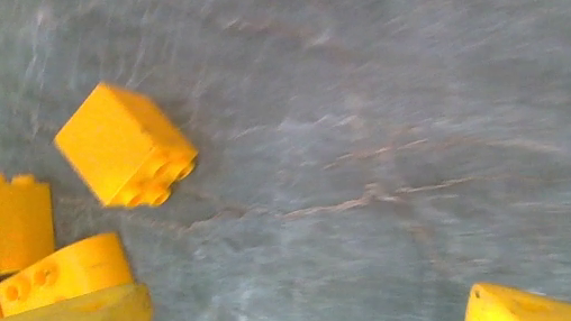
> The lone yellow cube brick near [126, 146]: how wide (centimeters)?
Around 5.0 centimeters
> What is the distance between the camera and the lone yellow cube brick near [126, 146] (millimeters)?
Around 168 millimeters
